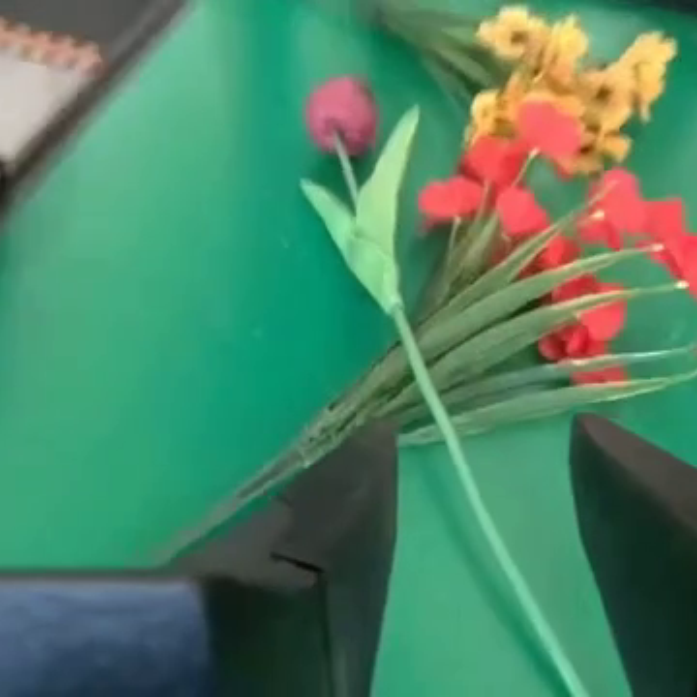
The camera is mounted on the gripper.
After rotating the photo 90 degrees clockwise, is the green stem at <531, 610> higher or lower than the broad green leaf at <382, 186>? lower
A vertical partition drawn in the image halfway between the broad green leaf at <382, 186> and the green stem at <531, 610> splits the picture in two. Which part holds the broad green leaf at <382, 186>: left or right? left
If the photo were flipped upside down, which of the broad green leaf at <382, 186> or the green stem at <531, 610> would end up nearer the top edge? the green stem
